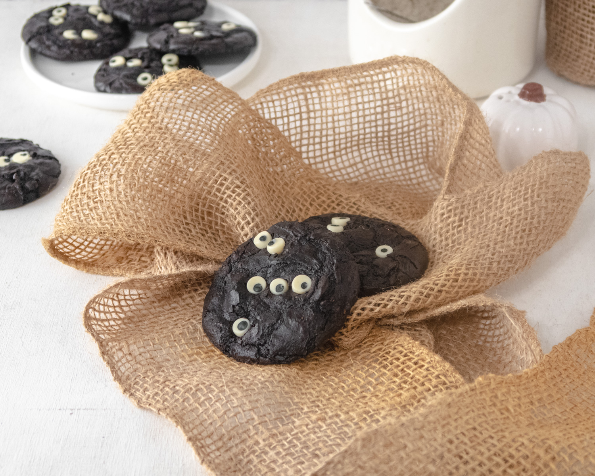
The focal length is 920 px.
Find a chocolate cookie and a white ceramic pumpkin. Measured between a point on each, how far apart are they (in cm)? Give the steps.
Chocolate cookie: pixel (281, 295), depth ~ 44.7 cm
White ceramic pumpkin: pixel (529, 123), depth ~ 56.3 cm
Offset in the image plane ~ 17.9 cm
Depth offset = 56.3 - 44.7 = 11.6 cm
Distance = sqrt(offset in the image plane**2 + depth offset**2) = sqrt(17.9**2 + 11.6**2) = 21.3 cm
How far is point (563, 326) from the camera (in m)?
0.484
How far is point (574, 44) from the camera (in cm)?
65.5
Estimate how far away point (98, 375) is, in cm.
46.3
